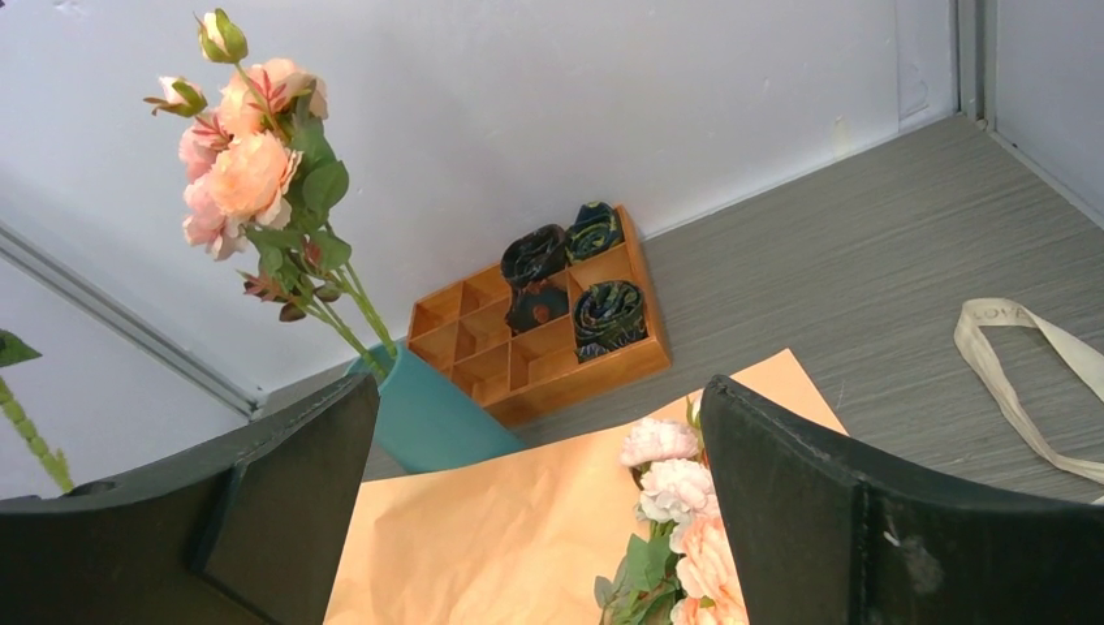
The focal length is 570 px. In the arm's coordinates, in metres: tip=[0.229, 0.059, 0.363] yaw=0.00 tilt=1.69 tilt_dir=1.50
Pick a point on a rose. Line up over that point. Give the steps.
Rose: at (250, 175)
Going straight down, the gripper lands: below the image
Offset right in the image ~ -0.199 m
Offset up in the image ~ 0.243 m
Image right, in the arm's axes = (cos(yaw), sin(yaw)) = (cos(0.00), sin(0.00)) = (1.000, 0.000)
Image up, in the arm's axes = (-sin(yaw), cos(yaw)) = (0.000, 1.000)
Move = offset right * image right + offset up * image up = -0.199 * (1.000, 0.000) + 0.243 * (0.000, 1.000) = (-0.199, 0.243) m
Goal = tip + move = (0.229, 0.059) + (-0.199, 0.243) = (0.030, 0.302) m
Length of the move = sqrt((-0.199)**2 + 0.243**2) = 0.314 m
Lined up to begin with (within 0.02 m)? 0.314 >= 0.02, so no
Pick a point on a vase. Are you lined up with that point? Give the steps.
Vase: at (439, 432)
Going straight down, the gripper lands: below the image
Offset right in the image ~ -0.212 m
Offset up in the image ~ 0.193 m
Image right, in the arm's axes = (cos(yaw), sin(yaw)) = (cos(0.00), sin(0.00)) = (1.000, 0.000)
Image up, in the arm's axes = (-sin(yaw), cos(yaw)) = (0.000, 1.000)
Move = offset right * image right + offset up * image up = -0.212 * (1.000, 0.000) + 0.193 * (0.000, 1.000) = (-0.212, 0.193) m
Goal = tip + move = (0.229, 0.059) + (-0.212, 0.193) = (0.017, 0.252) m
Length of the move = sqrt((-0.212)**2 + 0.193**2) = 0.287 m
Lined up (within 0.02 m)? 0.287 >= 0.02, so no
